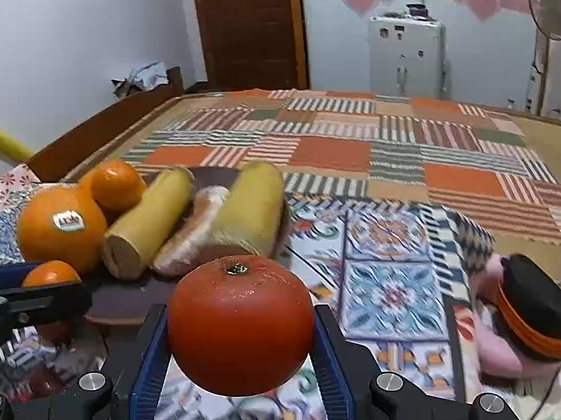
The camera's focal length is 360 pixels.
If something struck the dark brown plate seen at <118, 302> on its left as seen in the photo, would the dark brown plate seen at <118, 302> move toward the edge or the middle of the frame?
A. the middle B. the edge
A
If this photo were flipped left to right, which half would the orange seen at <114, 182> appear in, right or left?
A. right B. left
A
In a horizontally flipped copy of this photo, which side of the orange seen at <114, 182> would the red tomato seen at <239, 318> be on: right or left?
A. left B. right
A
